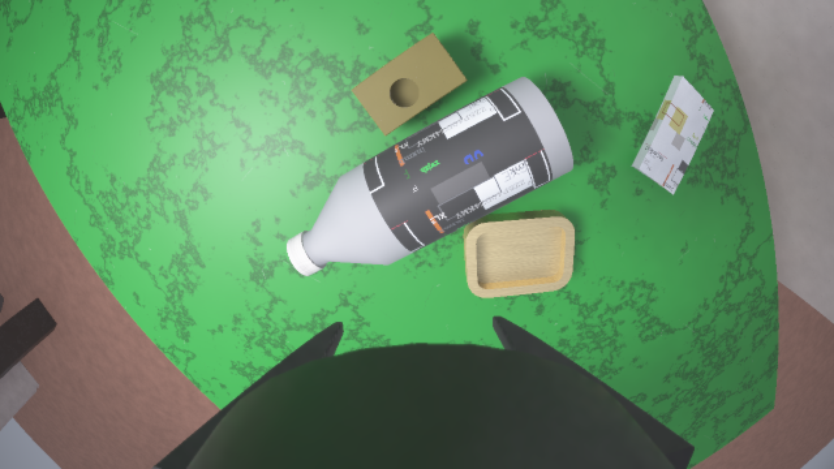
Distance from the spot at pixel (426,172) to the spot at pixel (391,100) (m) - 0.05 m
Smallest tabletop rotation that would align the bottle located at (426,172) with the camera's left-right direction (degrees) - 30°
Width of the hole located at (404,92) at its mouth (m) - 0.02 m
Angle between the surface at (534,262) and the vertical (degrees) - 90°
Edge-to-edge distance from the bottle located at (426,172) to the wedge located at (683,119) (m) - 0.07 m
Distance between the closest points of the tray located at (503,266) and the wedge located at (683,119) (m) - 0.07 m
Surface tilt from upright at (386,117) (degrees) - 90°
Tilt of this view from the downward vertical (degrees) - 21°
